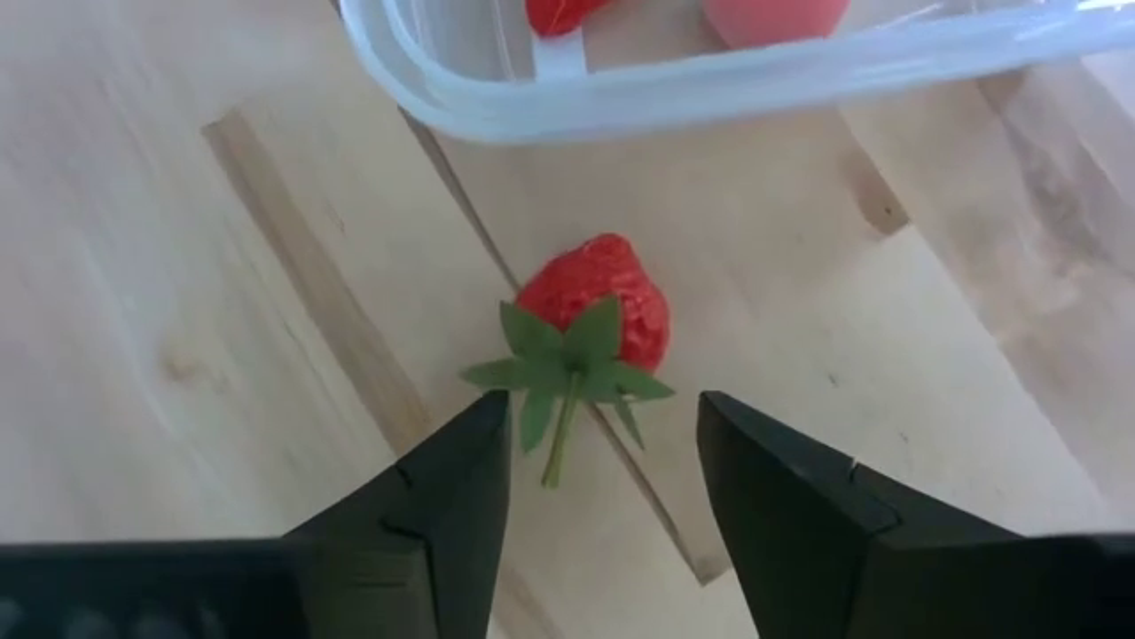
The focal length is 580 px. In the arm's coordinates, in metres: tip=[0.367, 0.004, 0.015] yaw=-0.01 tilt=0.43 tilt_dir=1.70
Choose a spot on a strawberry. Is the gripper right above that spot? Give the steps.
Strawberry: pixel (596, 318)
Where the gripper would land: (618, 410)
Error right in the picture ≈ -0.004 m
Error up in the picture ≈ 0.019 m
Picture right, in the arm's axes = (cos(yaw), sin(yaw)) = (cos(-0.01), sin(-0.01)) = (1.000, -0.010)
Picture up, in the arm's axes = (-sin(yaw), cos(yaw)) = (0.010, 1.000)
Move = error right × picture right + error up × picture up = -0.004 × (1.000, -0.010) + 0.019 × (0.010, 1.000) = (-0.004, 0.019) m
Goal = tip + move = (0.367, 0.004) + (-0.004, 0.019) = (0.363, 0.023) m
Distance to move = √((-0.004)² + 0.019²) = 0.019 m
Lined up (within 0.02 m)? 0.019 < 0.02, so yes
